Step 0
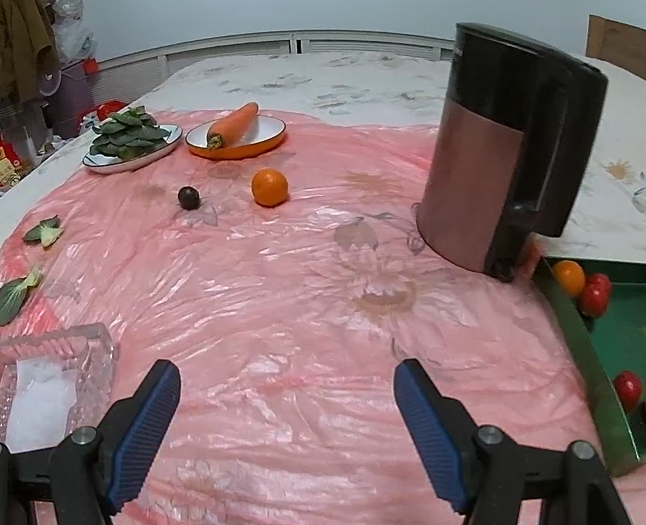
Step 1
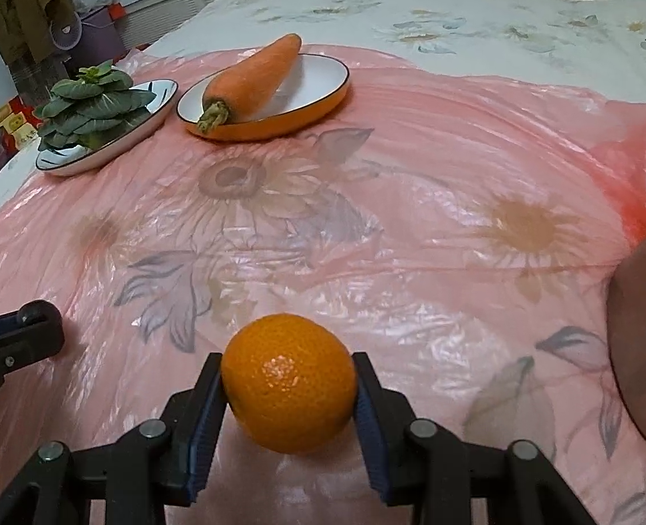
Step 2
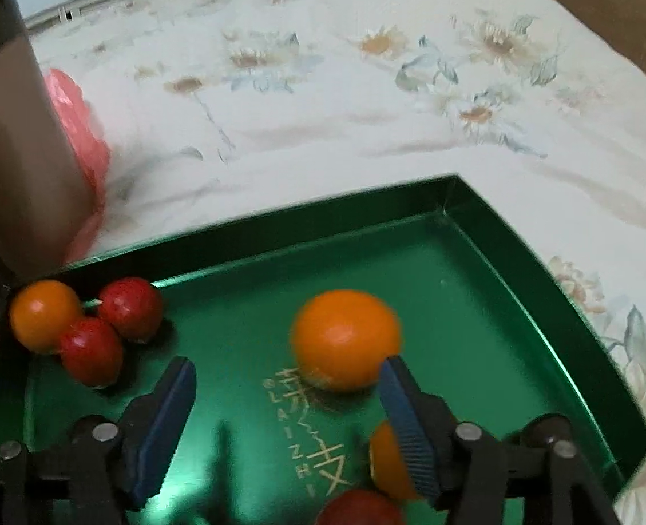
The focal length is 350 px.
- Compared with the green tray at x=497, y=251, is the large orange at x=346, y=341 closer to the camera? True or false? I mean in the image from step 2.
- true
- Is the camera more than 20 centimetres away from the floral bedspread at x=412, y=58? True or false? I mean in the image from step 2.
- true
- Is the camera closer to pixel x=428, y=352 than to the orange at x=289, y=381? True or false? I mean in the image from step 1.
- false
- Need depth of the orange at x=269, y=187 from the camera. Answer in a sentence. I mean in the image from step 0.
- The orange at x=269, y=187 has a depth from the camera of 39.4 centimetres.
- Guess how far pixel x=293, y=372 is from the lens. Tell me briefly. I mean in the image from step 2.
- From the lens, pixel x=293, y=372 is about 15.7 centimetres away.
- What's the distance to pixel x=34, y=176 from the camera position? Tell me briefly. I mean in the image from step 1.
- Measured from the camera, pixel x=34, y=176 is 30.6 centimetres away.
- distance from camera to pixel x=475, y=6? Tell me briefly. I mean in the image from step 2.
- The depth at pixel x=475, y=6 is 43.2 centimetres.
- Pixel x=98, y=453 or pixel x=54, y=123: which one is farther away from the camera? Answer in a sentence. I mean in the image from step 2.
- Of pixel x=98, y=453 and pixel x=54, y=123, the one farther from the camera is pixel x=54, y=123.
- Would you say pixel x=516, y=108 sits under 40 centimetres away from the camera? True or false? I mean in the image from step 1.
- true
